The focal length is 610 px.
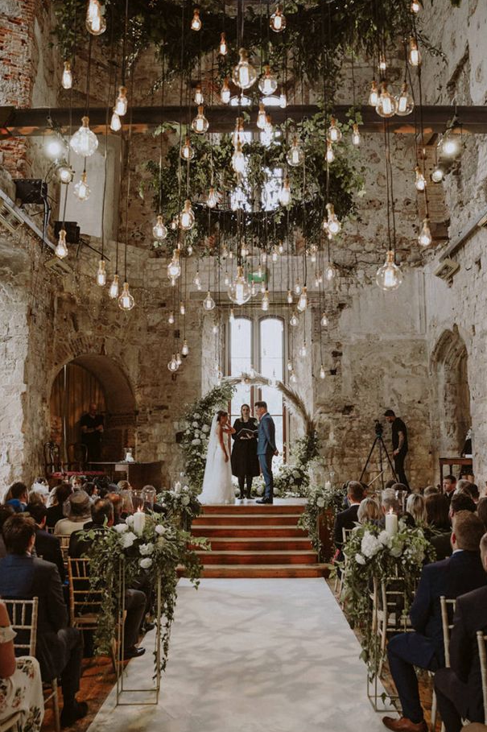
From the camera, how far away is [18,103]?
10.3 m

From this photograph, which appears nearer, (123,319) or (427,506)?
(427,506)

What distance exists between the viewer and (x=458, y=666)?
2726 millimetres

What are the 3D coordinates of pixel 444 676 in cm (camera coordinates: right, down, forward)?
(96, 149, 292)

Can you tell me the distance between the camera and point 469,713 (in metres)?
2.68

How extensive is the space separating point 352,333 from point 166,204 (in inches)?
234

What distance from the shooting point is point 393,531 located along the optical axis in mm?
4046

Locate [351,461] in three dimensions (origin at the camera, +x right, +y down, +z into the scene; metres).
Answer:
(2.36, 2.09, 13.33)

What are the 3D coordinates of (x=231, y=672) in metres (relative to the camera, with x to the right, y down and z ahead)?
(-0.09, 2.29, 4.59)

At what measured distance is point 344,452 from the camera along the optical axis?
13337 millimetres

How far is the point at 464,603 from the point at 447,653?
55cm

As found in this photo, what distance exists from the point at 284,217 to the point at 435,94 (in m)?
5.15

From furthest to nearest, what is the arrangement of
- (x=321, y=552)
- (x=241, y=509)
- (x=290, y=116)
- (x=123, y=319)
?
(x=123, y=319) > (x=241, y=509) > (x=321, y=552) > (x=290, y=116)

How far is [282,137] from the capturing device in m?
7.80

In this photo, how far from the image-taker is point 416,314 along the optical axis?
1349cm

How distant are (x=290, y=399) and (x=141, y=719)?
10.5 m

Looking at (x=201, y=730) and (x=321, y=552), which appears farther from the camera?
(x=321, y=552)

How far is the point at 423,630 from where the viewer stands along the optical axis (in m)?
3.41

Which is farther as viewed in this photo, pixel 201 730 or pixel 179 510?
pixel 179 510

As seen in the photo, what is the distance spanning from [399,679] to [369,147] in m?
12.9

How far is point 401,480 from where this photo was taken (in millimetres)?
12731

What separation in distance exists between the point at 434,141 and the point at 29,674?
42.6 ft

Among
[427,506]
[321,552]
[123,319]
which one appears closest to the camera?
[427,506]
